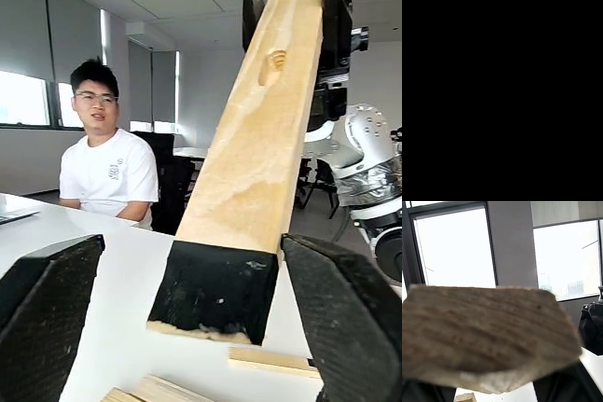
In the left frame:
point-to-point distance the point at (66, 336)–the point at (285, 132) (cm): 11.6
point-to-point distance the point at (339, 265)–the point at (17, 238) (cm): 87.1
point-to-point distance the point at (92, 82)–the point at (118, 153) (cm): 26.4
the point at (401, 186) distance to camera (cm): 33.4
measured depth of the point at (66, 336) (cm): 7.2
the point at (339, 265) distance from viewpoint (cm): 6.7
